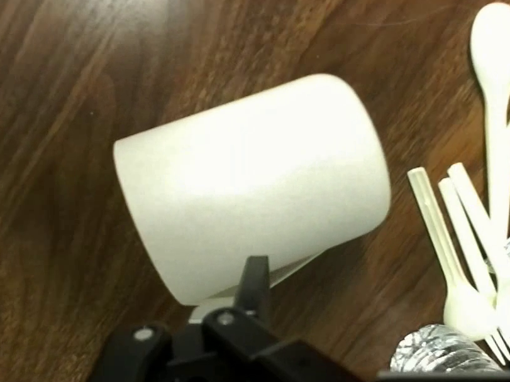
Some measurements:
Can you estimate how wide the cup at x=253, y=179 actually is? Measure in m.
0.100m
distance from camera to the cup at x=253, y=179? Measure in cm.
17.7cm
